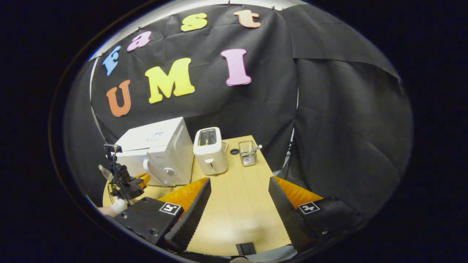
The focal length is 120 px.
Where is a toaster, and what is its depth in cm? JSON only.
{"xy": [211, 151], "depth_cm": 47.5}
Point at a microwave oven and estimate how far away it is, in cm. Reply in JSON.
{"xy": [157, 150], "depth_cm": 34.3}
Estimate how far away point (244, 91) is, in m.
0.769
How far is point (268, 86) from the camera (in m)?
0.773
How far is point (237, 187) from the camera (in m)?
0.466
